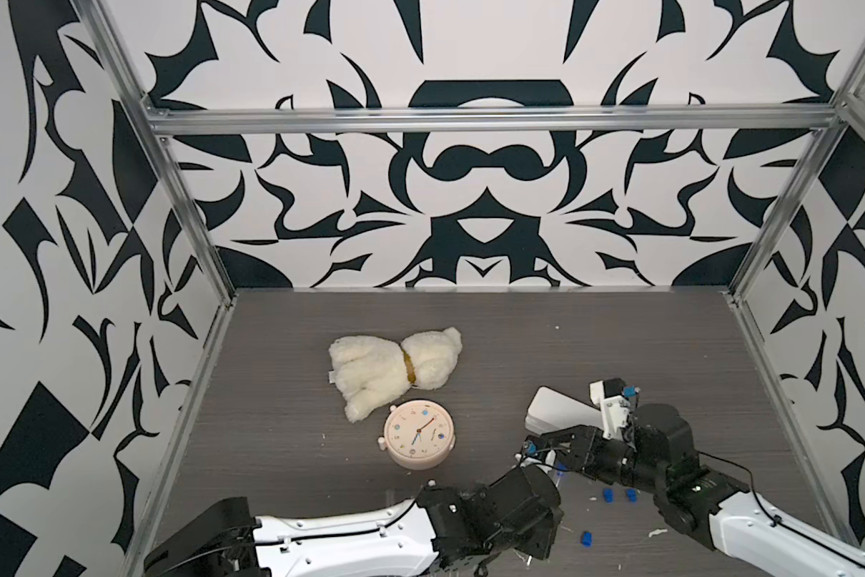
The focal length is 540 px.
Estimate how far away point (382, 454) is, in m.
0.97
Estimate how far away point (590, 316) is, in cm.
124.8
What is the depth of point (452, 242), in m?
1.18
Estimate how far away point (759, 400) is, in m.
1.08
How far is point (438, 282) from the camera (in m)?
1.26
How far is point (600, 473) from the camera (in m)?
0.74
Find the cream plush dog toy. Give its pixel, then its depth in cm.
(368, 372), 96.4 cm
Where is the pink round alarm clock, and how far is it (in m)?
(419, 433), 0.967 m
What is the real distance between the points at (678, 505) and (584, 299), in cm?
68.9
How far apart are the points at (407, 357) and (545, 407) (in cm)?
26.9
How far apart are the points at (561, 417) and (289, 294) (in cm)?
69.1
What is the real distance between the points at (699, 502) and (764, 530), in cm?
7.4
